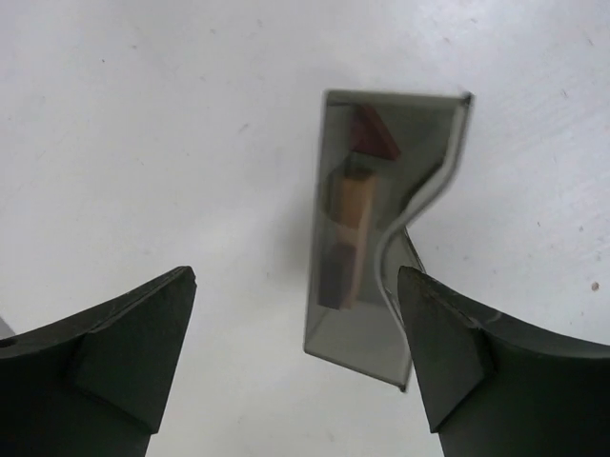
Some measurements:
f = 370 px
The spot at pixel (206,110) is 0.0 centimeters above the table.
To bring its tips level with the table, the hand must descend 12.1 centimeters.
